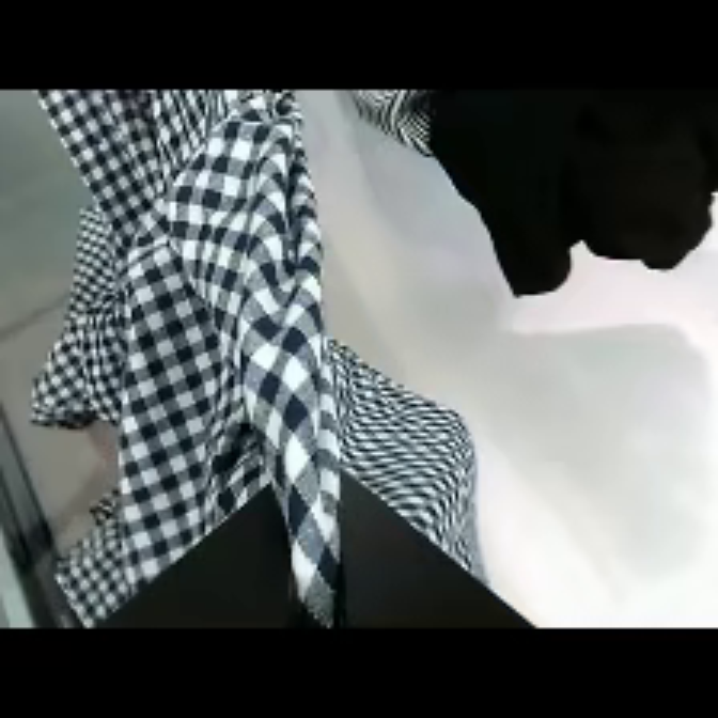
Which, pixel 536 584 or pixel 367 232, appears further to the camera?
pixel 367 232

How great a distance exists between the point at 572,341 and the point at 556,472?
0.107 metres

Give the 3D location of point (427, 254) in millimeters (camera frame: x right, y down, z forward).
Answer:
(96, -119, 610)

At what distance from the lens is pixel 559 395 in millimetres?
519

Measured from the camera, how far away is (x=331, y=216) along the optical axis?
2.140 feet

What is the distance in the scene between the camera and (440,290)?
589mm

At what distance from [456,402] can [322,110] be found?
36.3cm

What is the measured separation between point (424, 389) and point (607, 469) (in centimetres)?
13.6

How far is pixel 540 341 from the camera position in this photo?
545 millimetres

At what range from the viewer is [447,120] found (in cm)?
62.1

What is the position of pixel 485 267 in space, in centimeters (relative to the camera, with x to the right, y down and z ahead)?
(14.0, -10.5, 59.1)

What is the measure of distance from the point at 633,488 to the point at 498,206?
239mm

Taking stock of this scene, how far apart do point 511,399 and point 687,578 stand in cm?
15.9

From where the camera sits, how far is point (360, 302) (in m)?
0.596

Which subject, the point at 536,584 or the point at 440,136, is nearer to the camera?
the point at 536,584

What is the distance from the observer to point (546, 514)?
477 mm

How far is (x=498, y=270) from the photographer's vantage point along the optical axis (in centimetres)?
58.7

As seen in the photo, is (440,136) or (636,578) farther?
(440,136)

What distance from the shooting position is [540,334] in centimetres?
54.9

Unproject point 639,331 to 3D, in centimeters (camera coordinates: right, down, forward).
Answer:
(23.7, -4.8, 53.2)

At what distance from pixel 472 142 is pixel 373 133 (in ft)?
0.440
